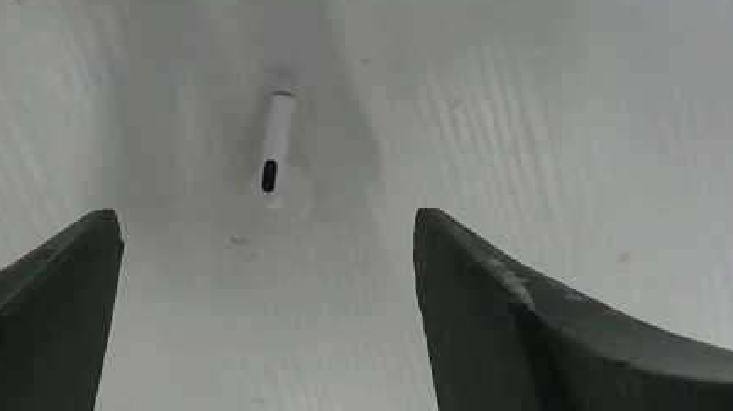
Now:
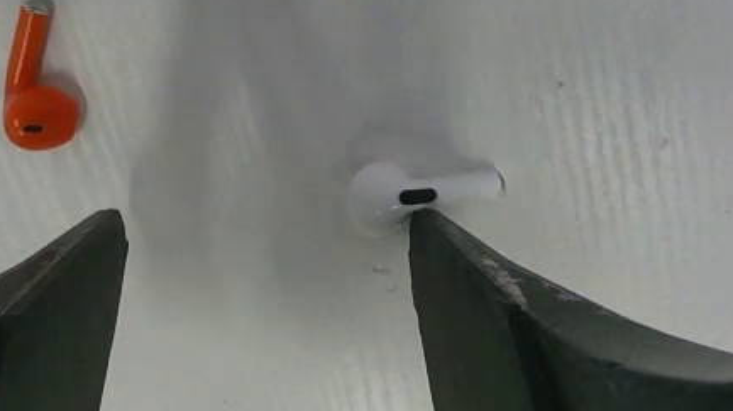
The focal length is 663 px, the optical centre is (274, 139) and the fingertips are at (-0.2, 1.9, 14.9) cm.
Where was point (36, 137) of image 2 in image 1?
out of view
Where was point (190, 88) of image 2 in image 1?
[48, 94]
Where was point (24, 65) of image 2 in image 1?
out of view
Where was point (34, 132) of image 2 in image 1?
out of view
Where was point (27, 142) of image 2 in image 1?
out of view
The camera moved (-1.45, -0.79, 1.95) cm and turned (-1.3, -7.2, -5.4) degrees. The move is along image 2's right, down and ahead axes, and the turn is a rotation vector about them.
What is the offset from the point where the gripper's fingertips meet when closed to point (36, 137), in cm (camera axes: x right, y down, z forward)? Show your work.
In image 1: out of view, so can't triangulate
Depth ≈ 14.7 cm
Right of the camera = (x − centre x) × depth ÷ focal length = (36 − 274) × 14.7 ÷ 663 = -5.3 cm
Down from the camera = (y − centre y) × depth ÷ focal length = (137 − 139) × 14.7 ÷ 663 = 0.0 cm
From the fingertips = (right, down, depth) − fingertips = (-5.3, 0.0, 14.7) − (-0.2, 1.9, 14.9) = (-5.1, -1.9, -0.2) cm
Would the fingertips close on that exact spot? no
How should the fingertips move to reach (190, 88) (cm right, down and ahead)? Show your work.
In image 1: (48, 94)
Lens distortion: small
Corrected for the turn = (48, 94) rotated by (1.3, 7.2, 5.4) degrees = (143, 64)
Shift in x = 143 − 190 = -47 px
Pixels from centre = 143 − 274 = -131 px
Depth = (focal length × move right − pixels from centre × move ahead) ÷ shift = (663 × (-1.45) − (-131) × 1.95) ÷ (-47) = (-961.35 − (-255.45)) ÷ (-47) = -705.9 ÷ (-47) = 15.0 cm
Right of the camera = (x − centre x) × depth ÷ focal length = (190 − 274) × 15.0 ÷ 663 = -1.9 cm
Down from the camera = (y − centre y) × depth ÷ focal length = (88 − 139) × 15.0 ÷ 663 = -1.2 cm
From the fingertips = (right, down, depth) − fingertips = (-1.9, -1.2, 15.0) − (-0.2, 1.9, 14.9) = (-1.7, -3.1, 0.1) cm
Would the fingertips close on that exact spot? no
